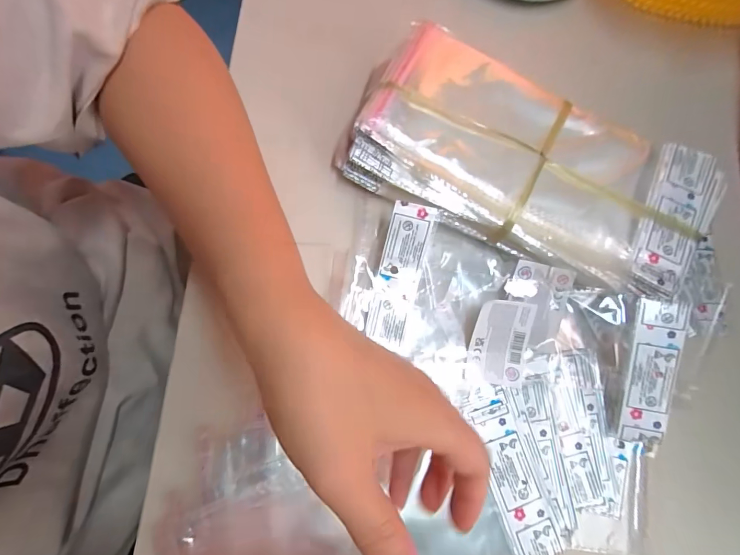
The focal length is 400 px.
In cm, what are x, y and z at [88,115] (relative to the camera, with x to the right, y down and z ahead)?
(-16.5, -9.5, 22.4)

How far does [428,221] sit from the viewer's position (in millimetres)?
276

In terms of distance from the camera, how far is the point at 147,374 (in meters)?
0.327

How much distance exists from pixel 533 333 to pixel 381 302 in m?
0.108

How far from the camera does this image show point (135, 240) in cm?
36.4

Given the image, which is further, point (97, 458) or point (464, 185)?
point (97, 458)

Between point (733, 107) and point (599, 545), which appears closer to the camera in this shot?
point (599, 545)

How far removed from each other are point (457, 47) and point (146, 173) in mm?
229

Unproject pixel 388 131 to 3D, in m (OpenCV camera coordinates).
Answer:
(0.012, -0.100, 0.268)

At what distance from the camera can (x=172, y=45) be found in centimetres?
21.4

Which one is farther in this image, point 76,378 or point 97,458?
point 97,458

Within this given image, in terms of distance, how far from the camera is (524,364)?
0.283 m

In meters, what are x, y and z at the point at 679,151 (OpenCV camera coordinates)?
(0.225, -0.092, 0.295)

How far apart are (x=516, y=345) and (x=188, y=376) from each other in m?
0.232

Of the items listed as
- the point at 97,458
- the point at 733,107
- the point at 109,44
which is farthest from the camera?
the point at 733,107

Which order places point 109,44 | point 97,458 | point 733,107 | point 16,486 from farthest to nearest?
1. point 733,107
2. point 97,458
3. point 16,486
4. point 109,44

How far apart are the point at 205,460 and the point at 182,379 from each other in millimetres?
58

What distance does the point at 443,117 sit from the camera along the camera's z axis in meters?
0.281

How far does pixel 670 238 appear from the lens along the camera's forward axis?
0.279 metres

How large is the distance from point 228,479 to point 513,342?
0.210 metres

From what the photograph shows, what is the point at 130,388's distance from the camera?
1.021 ft

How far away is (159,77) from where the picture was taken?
0.684ft

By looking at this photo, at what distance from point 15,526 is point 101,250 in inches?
7.97
